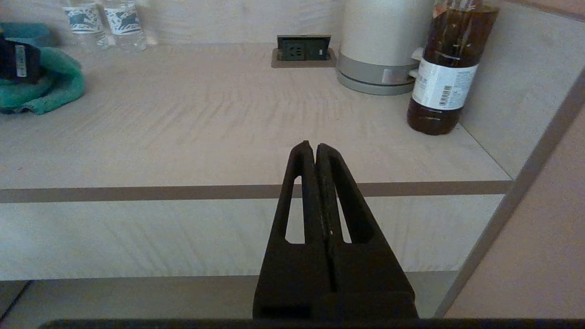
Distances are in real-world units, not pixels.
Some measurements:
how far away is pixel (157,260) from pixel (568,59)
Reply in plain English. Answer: The distance is about 46.4 centimeters.
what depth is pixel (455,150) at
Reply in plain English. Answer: Estimated at 34.9 centimeters.
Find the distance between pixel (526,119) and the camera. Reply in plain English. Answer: Its depth is about 29.2 centimeters.
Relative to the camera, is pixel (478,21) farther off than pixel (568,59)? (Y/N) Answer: Y
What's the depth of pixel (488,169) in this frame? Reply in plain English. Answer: Roughly 32.2 centimeters from the viewpoint.
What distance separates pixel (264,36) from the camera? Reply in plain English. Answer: It's about 70.1 centimeters away.
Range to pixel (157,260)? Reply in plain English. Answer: 36.3 centimeters, roughly.
